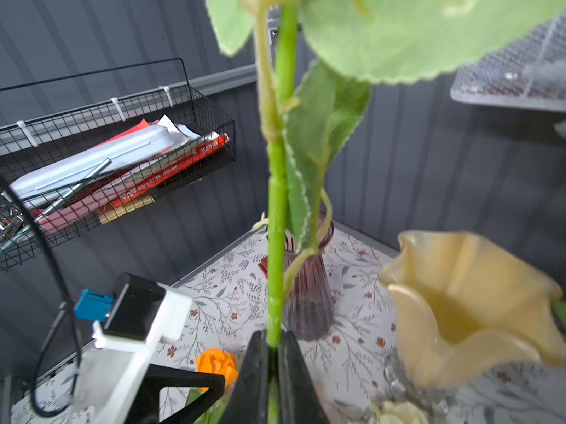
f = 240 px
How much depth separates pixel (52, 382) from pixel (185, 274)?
225 mm

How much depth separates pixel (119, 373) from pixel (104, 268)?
352 mm

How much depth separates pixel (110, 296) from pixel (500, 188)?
231 mm

